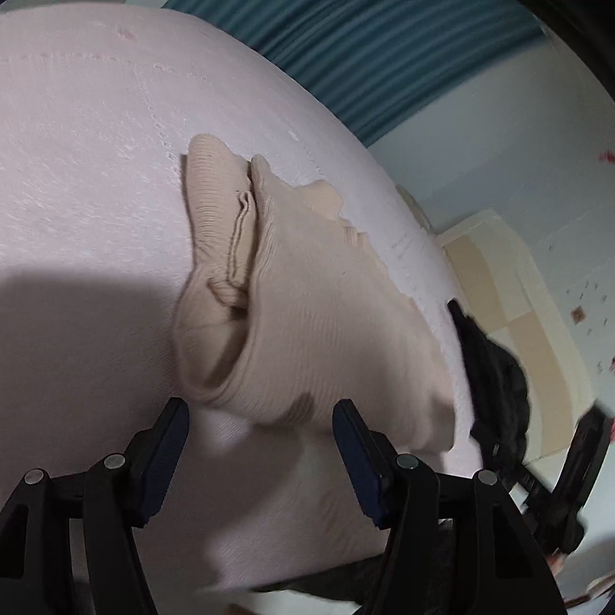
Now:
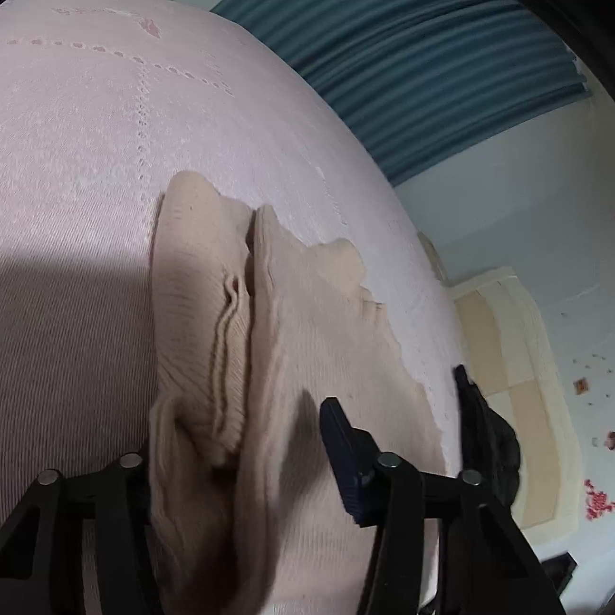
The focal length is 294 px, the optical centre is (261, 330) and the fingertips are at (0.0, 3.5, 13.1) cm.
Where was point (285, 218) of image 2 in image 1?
[273, 169]
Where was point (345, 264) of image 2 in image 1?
[326, 197]
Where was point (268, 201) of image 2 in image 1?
[258, 153]
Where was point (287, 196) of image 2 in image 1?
[272, 154]
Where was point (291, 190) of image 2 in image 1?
[273, 151]
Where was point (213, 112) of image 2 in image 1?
[200, 97]
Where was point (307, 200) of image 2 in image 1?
[287, 158]
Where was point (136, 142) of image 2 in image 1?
[153, 122]
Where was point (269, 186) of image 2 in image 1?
[257, 148]
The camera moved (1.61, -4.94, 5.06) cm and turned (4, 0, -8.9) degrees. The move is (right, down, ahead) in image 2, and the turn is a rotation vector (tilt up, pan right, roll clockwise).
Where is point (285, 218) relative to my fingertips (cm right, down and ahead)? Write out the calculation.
In image 1: (273, 169)
Lens distortion: too large to triangulate
Estimated depth ≈ 23.6 cm
Right of the camera ≈ 2.1 cm
Down from the camera ≈ -9.4 cm
Offset = (right, down, depth) − fingertips = (2.1, -9.4, 23.6) − (0.0, 3.5, 13.1) = (2.1, -12.9, 10.5) cm
Between the fingers? no
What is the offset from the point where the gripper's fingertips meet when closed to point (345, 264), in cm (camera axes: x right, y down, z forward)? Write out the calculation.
In image 1: (326, 197)
Lens distortion: too large to triangulate
Estimated depth ≈ 27.9 cm
Right of the camera ≈ 8.4 cm
Down from the camera ≈ -6.5 cm
Offset = (right, down, depth) − fingertips = (8.4, -6.5, 27.9) − (0.0, 3.5, 13.1) = (8.4, -10.0, 14.8) cm
Between the fingers? no
